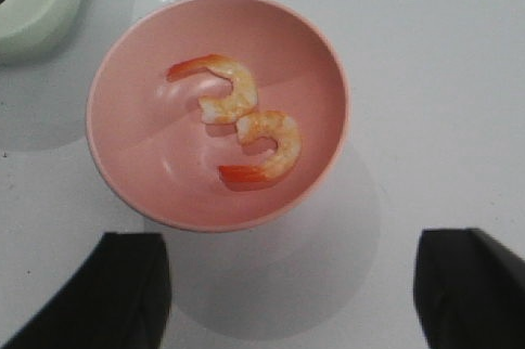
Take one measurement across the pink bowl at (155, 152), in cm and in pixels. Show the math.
Actual size ≈ 13.2 cm
Edge pixels: (87, 113), (347, 113)
Apparent size = 347 − 87 = 260 px
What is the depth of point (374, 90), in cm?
34.2
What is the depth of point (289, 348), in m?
0.283
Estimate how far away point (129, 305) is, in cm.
8.5
